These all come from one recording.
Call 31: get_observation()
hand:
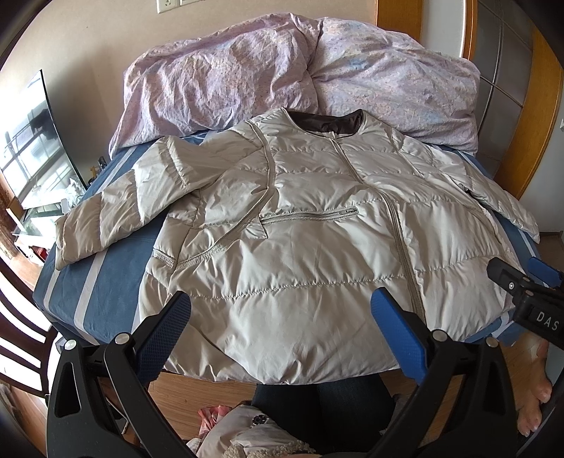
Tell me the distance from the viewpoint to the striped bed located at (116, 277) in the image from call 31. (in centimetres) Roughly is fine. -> 25
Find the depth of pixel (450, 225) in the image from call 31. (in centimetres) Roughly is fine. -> 23
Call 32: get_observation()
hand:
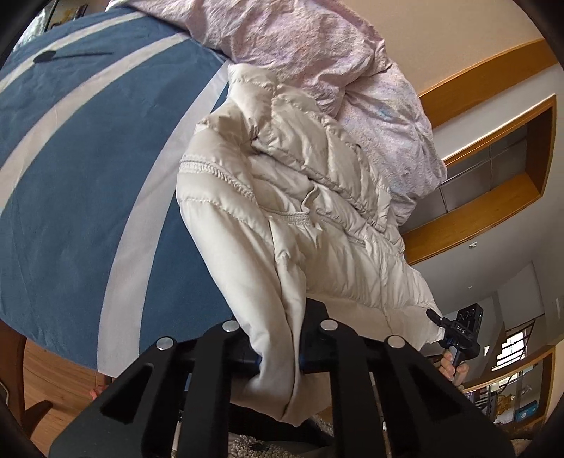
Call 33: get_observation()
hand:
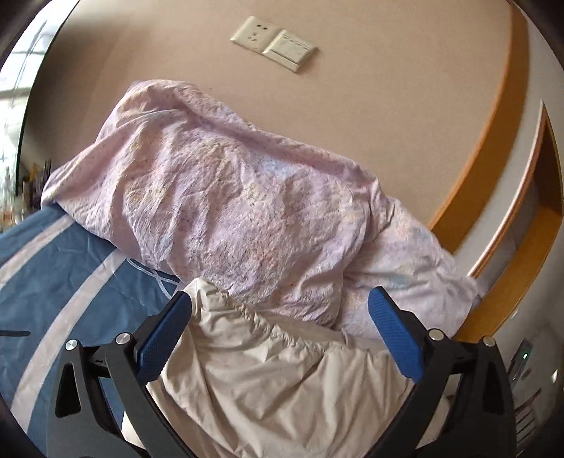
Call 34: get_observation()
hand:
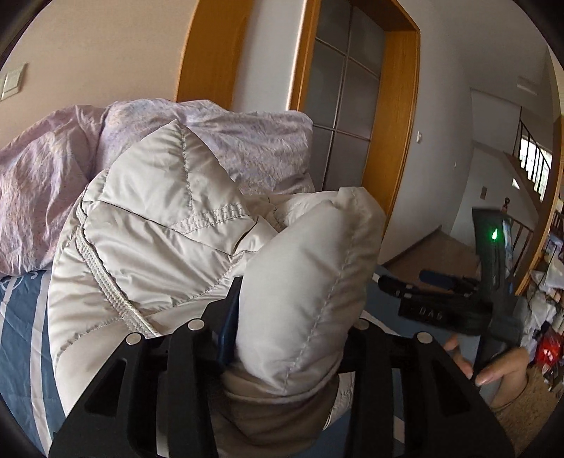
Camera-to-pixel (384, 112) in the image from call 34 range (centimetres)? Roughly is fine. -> 121
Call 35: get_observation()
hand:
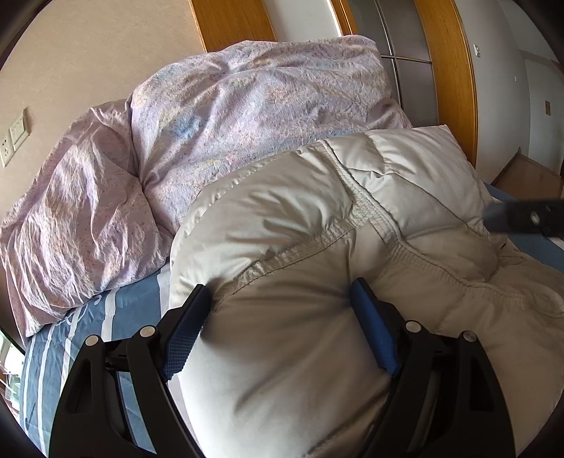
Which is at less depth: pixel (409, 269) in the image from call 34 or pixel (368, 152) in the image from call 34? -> pixel (368, 152) in the image from call 34
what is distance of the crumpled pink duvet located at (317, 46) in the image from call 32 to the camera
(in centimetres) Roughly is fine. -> 35
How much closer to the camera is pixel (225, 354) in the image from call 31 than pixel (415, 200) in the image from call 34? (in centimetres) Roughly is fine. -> 142
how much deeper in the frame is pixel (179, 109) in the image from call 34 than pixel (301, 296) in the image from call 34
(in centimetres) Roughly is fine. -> 30
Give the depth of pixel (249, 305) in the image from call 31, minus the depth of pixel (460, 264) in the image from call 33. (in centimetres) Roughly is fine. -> -37
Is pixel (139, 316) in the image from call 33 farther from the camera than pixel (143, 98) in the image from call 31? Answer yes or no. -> No
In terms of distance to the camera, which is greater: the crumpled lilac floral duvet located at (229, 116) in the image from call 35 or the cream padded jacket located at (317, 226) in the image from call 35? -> crumpled lilac floral duvet
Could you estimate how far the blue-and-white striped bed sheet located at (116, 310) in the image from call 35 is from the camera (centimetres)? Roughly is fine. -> 26
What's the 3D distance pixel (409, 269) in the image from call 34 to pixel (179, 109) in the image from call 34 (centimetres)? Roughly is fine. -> 209
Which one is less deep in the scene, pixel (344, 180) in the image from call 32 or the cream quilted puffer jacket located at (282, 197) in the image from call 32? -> cream quilted puffer jacket located at (282, 197) in the image from call 32
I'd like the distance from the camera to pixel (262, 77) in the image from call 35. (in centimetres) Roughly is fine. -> 29
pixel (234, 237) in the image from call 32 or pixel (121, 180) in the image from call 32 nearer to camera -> pixel (234, 237) in the image from call 32
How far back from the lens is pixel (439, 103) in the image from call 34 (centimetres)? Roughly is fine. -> 127
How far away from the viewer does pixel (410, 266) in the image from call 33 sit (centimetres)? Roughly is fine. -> 40
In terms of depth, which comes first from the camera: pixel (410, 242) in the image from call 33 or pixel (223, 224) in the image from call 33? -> pixel (223, 224) in the image from call 33
